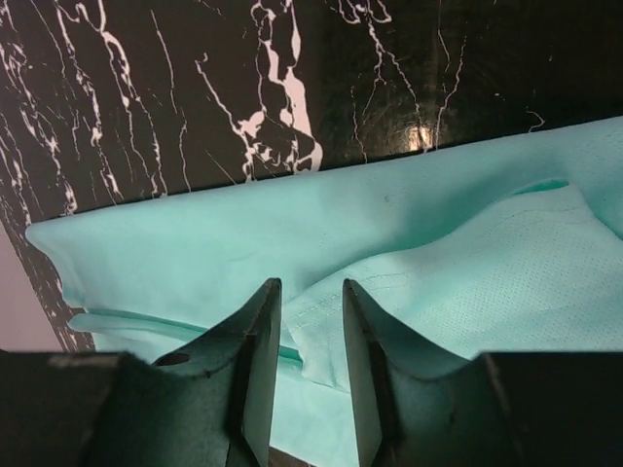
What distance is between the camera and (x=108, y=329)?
1.323 feet

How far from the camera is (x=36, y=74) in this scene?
30.3 centimetres

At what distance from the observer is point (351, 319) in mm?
119

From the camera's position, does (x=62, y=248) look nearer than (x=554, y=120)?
No

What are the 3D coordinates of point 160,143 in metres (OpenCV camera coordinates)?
(-0.102, -0.062, 0.250)

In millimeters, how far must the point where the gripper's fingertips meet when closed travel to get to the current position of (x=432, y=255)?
52

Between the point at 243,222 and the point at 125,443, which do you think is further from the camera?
the point at 243,222

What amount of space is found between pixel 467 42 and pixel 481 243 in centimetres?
7.2

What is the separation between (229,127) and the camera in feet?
0.688

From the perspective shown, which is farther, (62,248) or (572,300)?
(62,248)

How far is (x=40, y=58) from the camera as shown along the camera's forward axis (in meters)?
0.291

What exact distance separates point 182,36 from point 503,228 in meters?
0.185

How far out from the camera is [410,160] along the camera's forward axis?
6.21 inches

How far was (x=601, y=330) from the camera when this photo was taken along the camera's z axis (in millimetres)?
133

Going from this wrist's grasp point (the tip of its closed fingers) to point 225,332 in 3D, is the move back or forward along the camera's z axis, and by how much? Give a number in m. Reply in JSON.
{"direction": "back", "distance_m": 0.057}

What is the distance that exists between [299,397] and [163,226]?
0.161m

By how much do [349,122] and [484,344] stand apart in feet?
0.369

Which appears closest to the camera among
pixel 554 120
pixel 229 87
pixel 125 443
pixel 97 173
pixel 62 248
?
pixel 125 443

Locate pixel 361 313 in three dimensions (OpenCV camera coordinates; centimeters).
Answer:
(1.3, 2.1, 10.6)

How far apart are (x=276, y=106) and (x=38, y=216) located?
1.278 ft

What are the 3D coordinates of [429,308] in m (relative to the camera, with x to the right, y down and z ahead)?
(0.050, 0.031, 0.167)

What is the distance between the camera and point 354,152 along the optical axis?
173 millimetres

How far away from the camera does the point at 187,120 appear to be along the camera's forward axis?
0.742ft

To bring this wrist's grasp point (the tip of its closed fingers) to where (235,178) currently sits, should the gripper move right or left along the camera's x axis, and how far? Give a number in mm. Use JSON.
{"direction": "left", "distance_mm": 45}

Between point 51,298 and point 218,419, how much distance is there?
601mm

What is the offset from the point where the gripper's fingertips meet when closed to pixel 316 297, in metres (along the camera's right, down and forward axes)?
(0.003, 0.011, 0.046)

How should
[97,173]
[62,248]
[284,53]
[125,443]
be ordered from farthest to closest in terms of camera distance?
[62,248] > [97,173] > [284,53] > [125,443]
